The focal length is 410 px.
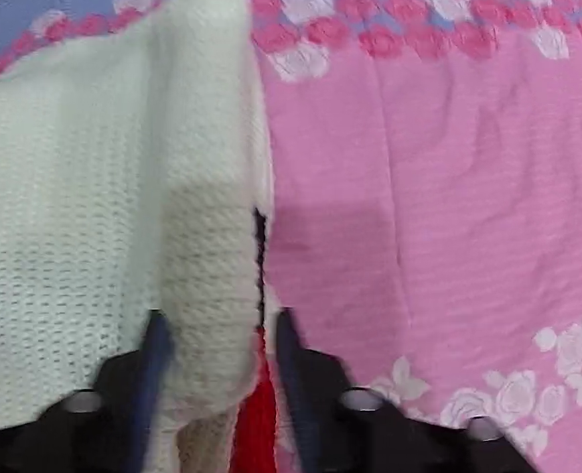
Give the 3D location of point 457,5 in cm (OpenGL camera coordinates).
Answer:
(12.7, 15.9, -24.7)

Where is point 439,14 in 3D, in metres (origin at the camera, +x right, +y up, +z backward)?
(0.109, 0.149, -0.246)

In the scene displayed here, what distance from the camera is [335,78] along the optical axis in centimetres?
23.3

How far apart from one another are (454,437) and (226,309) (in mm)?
71

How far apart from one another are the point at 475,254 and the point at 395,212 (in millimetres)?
46

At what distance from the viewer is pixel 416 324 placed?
0.604 feet

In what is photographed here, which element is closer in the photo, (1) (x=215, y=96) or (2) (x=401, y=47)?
(1) (x=215, y=96)

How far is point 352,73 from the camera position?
0.767 feet

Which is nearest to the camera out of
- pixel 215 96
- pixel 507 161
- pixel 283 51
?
pixel 215 96

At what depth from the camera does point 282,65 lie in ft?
0.784

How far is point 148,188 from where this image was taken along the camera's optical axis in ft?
0.472

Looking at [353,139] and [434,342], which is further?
[353,139]

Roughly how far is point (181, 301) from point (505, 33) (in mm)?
272

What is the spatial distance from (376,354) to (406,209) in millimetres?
72

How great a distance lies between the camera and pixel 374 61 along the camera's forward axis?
23.6 cm

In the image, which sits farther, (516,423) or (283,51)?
(283,51)

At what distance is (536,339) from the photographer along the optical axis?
17.5 centimetres

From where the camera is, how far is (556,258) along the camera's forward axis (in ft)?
0.612

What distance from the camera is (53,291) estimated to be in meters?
0.138

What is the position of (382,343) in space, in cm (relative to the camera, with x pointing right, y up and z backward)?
(4.3, -4.8, -18.3)

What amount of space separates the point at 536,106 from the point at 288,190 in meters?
0.167

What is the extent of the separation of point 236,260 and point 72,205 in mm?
77

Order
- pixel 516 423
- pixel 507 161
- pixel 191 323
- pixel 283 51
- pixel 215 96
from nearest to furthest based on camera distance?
pixel 191 323 < pixel 215 96 < pixel 516 423 < pixel 507 161 < pixel 283 51
